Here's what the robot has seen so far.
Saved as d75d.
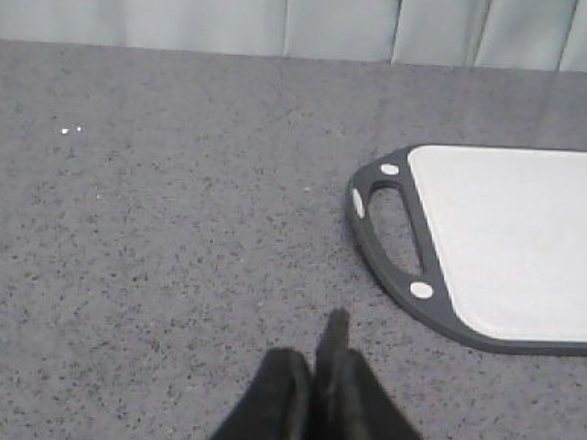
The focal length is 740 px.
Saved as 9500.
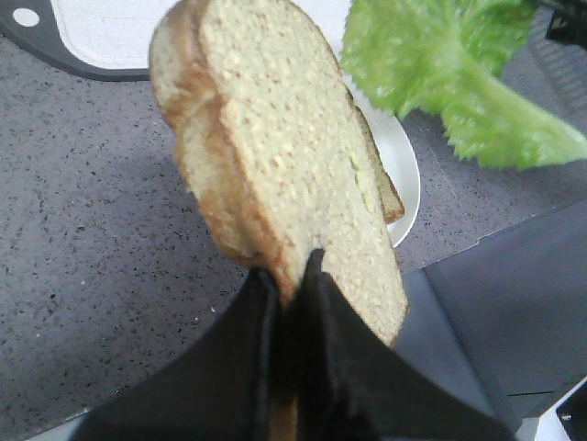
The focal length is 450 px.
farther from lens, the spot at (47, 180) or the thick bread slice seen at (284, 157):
The spot at (47, 180).
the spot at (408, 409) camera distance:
0.061 metres.
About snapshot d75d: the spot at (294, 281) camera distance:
0.488 metres.
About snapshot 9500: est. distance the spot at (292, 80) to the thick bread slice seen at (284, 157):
0.031 metres.
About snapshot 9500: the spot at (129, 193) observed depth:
0.292 metres.
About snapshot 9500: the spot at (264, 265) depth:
0.114 metres.
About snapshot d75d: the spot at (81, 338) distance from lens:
0.434 metres.
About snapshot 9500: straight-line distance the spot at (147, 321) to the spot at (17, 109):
0.156 metres.
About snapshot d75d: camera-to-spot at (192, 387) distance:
0.408 metres.
